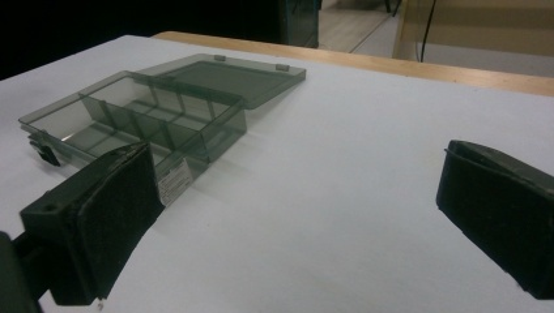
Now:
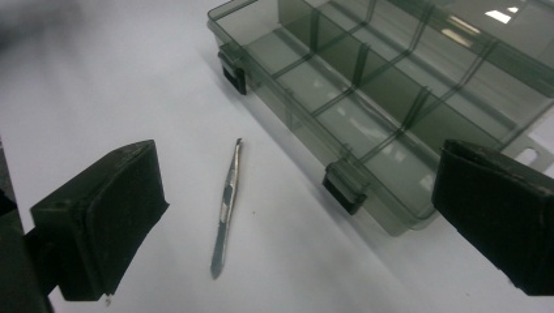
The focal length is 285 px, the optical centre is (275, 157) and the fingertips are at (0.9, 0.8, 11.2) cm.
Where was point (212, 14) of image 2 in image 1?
[24, 120]
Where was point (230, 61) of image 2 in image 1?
[37, 143]
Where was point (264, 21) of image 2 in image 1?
[79, 120]
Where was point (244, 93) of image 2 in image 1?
[58, 164]
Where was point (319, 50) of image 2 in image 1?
[122, 127]
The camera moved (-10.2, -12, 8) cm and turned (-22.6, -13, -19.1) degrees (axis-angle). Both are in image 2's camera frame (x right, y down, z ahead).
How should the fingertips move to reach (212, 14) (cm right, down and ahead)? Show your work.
Same point in image 1: (24, 120)
Lens distortion: small
Corrected for the turn = (24, 120) rotated by (22.6, 13, 19.1) degrees = (130, -66)
Parallax in x = 130 - 212 = -82 px
Pixels from centre = 130 - 275 = -145 px
Depth = (focal length * move right - pixels from centre * move ahead) / parallax = (285 * (-10.2) - (-145) * 8) / (-82) = (-2907 - (-1160)) / (-82) = -1747 / (-82) = 21.3 cm
Right of the camera = (x - centre x) * depth / focal length = (212 - 275) * 21.3 / 285 = -4.7 cm
Down from the camera = (y - centre y) * depth / focal length = (14 - 157) * 21.3 / 285 = -10.7 cm
From the fingertips = (right, down, depth) - fingertips = (-4.7, -10.7, 21.3) - (0.9, 0.8, 11.2) = (-5.6, -11.5, 10.1) cm
Is that point where the fingertips would close? no
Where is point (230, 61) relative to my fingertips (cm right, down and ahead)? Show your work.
Same point in image 1: (37, 143)
Lens distortion: small
Corrected for the turn = (37, 143) rotated by (22.6, 13, 19.1) degrees = (140, -36)
Parallax in y = -36 - 61 = -97 px
Pixels from centre = -36 - 157 = -193 px
Depth = (focal length * move down - pixels from centre * move ahead) / parallax = (285 * (-12) - (-193) * 8) / (-97) = (-3420 - (-1544)) / (-97) = -1876 / (-97) = 19.3 cm
Right of the camera = (x - centre x) * depth / focal length = (230 - 275) * 19.3 / 285 = -3.0 cm
Down from the camera = (y - centre y) * depth / focal length = (61 - 157) * 19.3 / 285 = -6.5 cm
From the fingertips = (right, down, depth) - fingertips = (-3.0, -6.5, 19.3) - (0.9, 0.8, 11.2) = (-3.9, -7.3, 8.1) cm
Is that point where the fingertips would close? no
